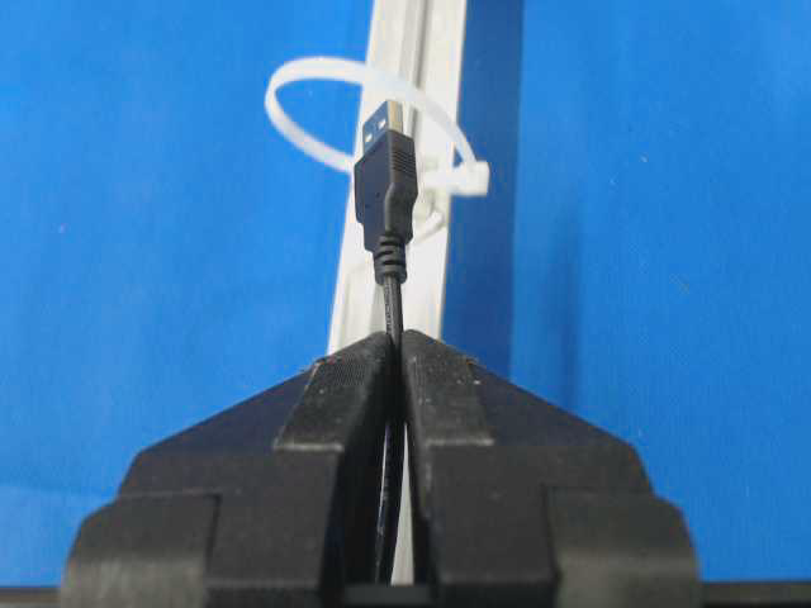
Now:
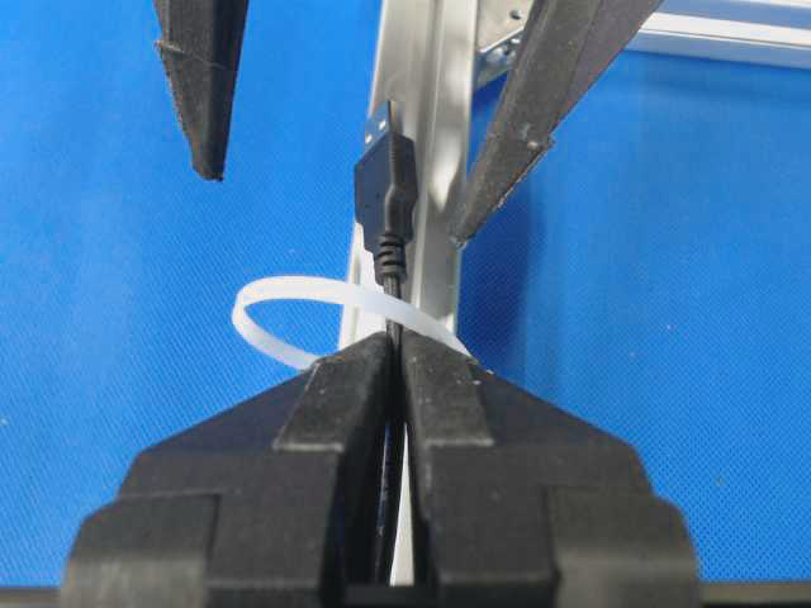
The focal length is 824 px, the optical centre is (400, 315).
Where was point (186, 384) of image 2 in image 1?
[219, 204]
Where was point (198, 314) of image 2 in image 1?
[228, 147]
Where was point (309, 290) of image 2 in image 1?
[333, 70]
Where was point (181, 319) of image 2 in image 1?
[214, 151]
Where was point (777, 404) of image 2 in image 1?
[739, 224]
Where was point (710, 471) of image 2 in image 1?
[678, 277]
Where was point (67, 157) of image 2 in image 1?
[108, 17]
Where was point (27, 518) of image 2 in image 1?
[83, 309]
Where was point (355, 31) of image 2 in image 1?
out of view
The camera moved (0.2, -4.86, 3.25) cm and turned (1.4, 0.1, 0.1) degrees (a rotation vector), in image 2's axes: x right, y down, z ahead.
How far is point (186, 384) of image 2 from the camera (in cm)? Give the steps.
Same point in image 1: (219, 204)
Lens distortion: small
Corrected for the turn = (219, 204) rotated by (-1.4, -0.1, -0.1) degrees = (218, 225)
Disparity in y = 225 − 384 = -159 px
Pixels from centre = 225 − 315 = -90 px
Depth = (focal length × move down − pixels from centre × move ahead) ÷ disparity = (824 × (-4.86) − (-90) × 3.25) ÷ (-159) = (-4004.64 − (-292.5)) ÷ (-159) = -3712.14 ÷ (-159) = 23.3 cm
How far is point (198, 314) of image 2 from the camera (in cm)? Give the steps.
Same point in image 1: (228, 147)
Lens distortion: small
Corrected for the turn = (228, 147) rotated by (-1.4, -0.1, -0.1) degrees = (227, 168)
Disparity in y = 168 − 314 = -146 px
Pixels from centre = 168 − 315 = -147 px
Depth = (focal length × move down − pixels from centre × move ahead) ÷ disparity = (824 × (-4.86) − (-147) × 3.25) ÷ (-146) = (-4004.64 − (-477.75)) ÷ (-146) = -3526.89 ÷ (-146) = 24.2 cm
